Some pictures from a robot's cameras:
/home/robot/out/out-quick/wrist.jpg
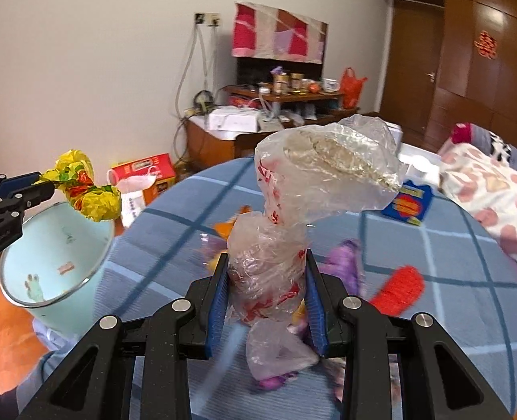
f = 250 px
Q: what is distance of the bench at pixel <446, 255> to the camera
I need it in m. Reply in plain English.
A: 0.28 m.
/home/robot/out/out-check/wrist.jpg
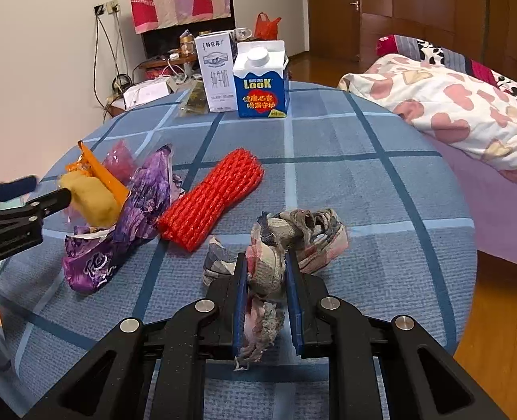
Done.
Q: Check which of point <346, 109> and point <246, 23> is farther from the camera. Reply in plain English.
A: Point <246, 23>, by depth.
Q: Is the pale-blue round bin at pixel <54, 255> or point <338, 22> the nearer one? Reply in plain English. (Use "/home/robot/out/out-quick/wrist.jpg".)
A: The pale-blue round bin at pixel <54, 255>.
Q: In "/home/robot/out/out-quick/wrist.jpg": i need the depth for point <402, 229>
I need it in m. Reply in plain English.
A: 0.33 m or so.
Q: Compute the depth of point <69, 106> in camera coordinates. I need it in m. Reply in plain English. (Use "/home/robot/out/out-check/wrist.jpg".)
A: Its depth is about 1.04 m.
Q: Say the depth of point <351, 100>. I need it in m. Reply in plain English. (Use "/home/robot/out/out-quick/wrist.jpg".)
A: Depth: 1.79 m.
